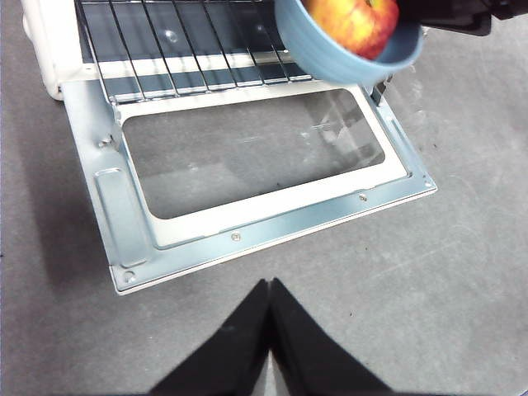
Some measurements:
Question: how far to the apple at pixel [354, 23] from gripper tips in each direction
(A) left 0.059 meters, up 0.094 meters and forward 0.190 meters (B) left 0.059 meters, down 0.094 meters and forward 0.190 meters (C) right 0.059 meters, up 0.094 meters and forward 0.190 meters (D) right 0.059 meters, down 0.094 meters and forward 0.190 meters
Answer: C

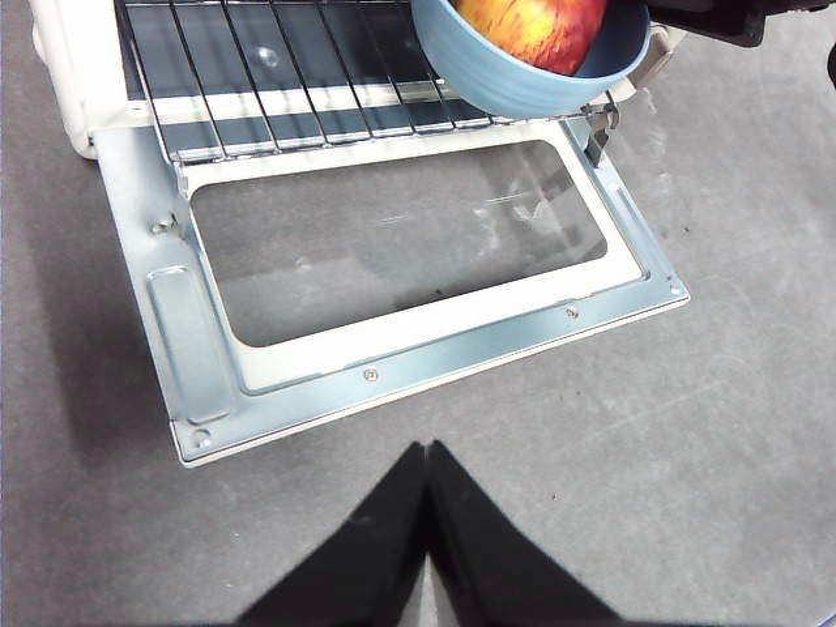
Question: how far to the bowl at pixel [523, 80] from gripper tips in each direction
(A) left 0.041 meters, up 0.076 meters and forward 0.180 meters (B) left 0.041 meters, down 0.076 meters and forward 0.180 meters (C) right 0.041 meters, down 0.076 meters and forward 0.180 meters (D) right 0.041 meters, up 0.076 meters and forward 0.180 meters
Answer: D

